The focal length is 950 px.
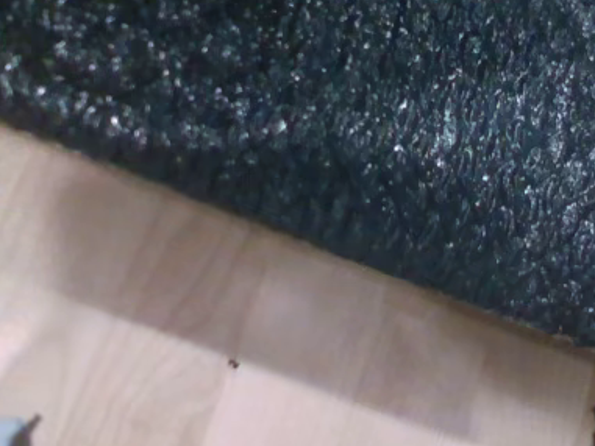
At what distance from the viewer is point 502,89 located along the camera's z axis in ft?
0.824

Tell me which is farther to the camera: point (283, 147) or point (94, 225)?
point (94, 225)

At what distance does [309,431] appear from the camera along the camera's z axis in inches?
12.53

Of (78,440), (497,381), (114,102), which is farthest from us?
(497,381)

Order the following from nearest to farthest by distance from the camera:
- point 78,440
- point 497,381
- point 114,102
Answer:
1. point 114,102
2. point 78,440
3. point 497,381

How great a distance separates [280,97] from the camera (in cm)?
23.6

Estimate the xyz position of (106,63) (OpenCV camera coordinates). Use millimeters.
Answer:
(-46, -38, 229)

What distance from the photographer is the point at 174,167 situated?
0.233 meters

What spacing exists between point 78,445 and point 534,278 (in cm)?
14.8

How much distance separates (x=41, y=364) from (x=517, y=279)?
0.486 ft

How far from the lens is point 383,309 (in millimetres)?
330

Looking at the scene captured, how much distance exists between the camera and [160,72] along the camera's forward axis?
0.231 metres

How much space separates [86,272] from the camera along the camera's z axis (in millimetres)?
306

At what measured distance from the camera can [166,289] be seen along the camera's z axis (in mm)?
312

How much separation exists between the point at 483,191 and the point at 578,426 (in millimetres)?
138

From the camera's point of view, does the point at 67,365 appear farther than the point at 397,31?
Yes

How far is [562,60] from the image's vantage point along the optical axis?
258mm

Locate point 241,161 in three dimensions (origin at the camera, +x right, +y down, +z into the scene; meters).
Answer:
(-0.014, -0.015, 0.235)

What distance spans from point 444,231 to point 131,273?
113 millimetres

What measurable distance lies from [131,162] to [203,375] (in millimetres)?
102

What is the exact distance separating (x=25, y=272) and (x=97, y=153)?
3.32 inches

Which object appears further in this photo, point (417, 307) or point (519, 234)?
point (417, 307)

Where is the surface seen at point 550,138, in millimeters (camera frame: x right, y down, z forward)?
(68, -23, 253)
